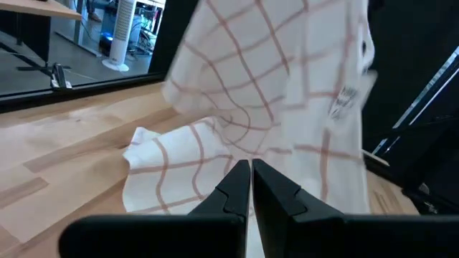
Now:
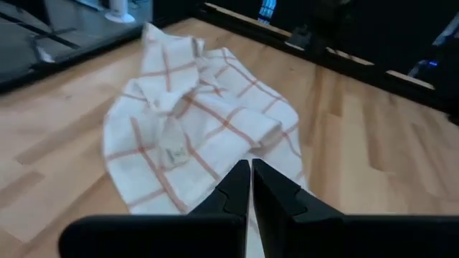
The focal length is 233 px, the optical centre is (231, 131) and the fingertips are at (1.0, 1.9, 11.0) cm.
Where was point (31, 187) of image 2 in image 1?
[35, 192]
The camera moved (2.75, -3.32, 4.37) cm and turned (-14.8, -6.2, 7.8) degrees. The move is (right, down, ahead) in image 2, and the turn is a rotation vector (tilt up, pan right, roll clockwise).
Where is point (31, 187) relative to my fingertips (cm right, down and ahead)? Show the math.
Match in image 1: (35, 192)
Lens distortion: small
Corrected for the turn = (35, 192) rotated by (14.8, 6.2, -7.8) degrees = (86, 150)
Disparity in x = 86 - 31 = 55 px
Pixels from centre = 86 - 231 = -145 px
Depth = (focal length · move right - pixels from centre · move ahead) / disparity = (233 · 2.75 - (-145) · 4.37) / 55 = (640.75 - (-633.65)) / 55 = 1274.4 / 55 = 23.2 cm
Right of the camera ≈ -20.1 cm
Down from the camera ≈ 5.6 cm
From the fingertips = (right, down, depth) - fingertips = (-20.1, 5.6, 23.2) - (1.0, 1.9, 11.0) = (-21.1, 3.7, 12.2) cm
Between the fingers? no
